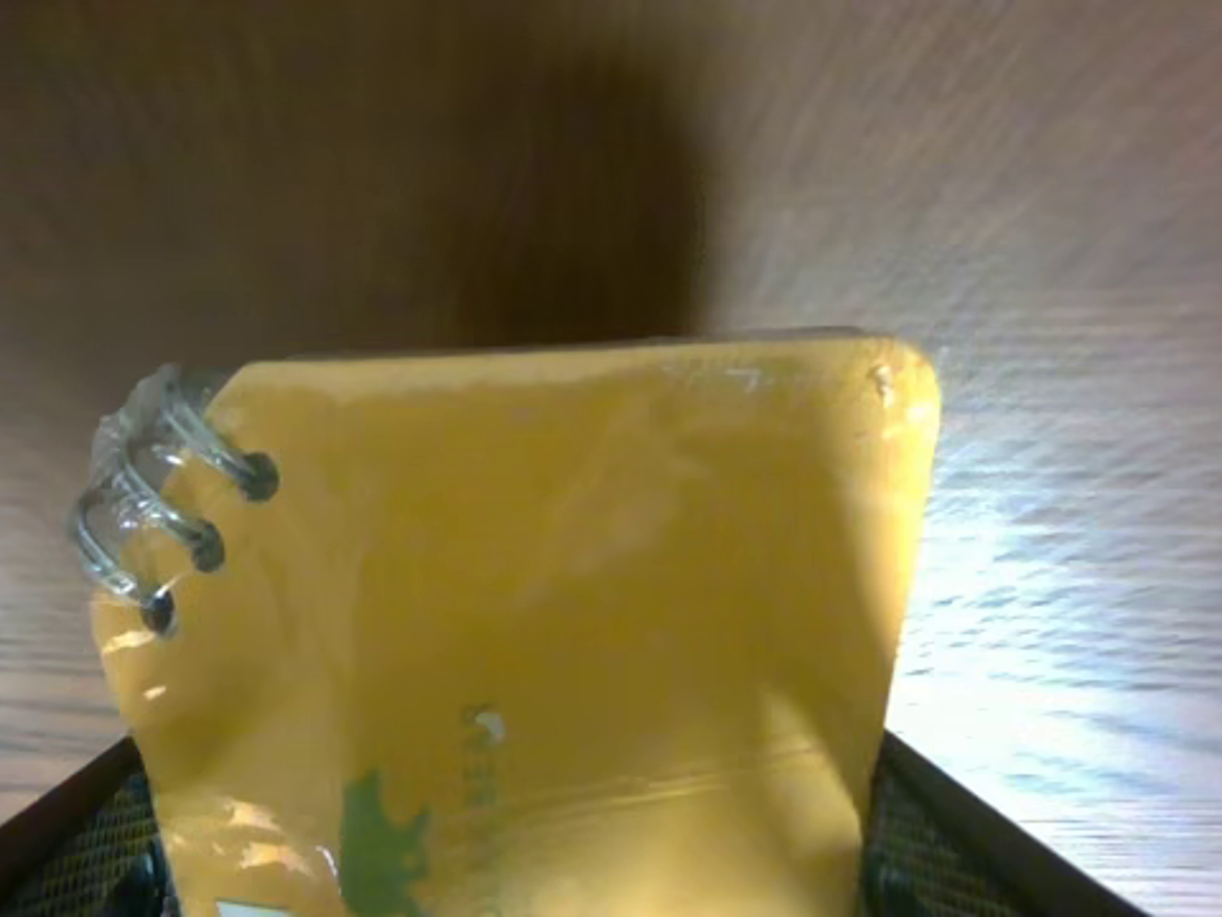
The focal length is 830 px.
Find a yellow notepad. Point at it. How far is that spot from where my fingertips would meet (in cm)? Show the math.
Where the fingertips would meet: pixel (517, 759), depth ≈ 9.5 cm
Yellow notepad: pixel (502, 699), depth ≈ 7.3 cm
Forward = object depth - fingertip depth = 7.3 - 9.5 = -2.2 cm
Right of the fingertips ≈ -0.1 cm
Down from the fingertips ≈ -1.3 cm
Total distance = √(forward² + right² + down²) = √((-2.2)² + (-0.1)² + (-1.3)²) = 2.6 cm
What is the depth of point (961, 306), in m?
0.103
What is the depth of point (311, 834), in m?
0.075
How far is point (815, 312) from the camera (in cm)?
10.5
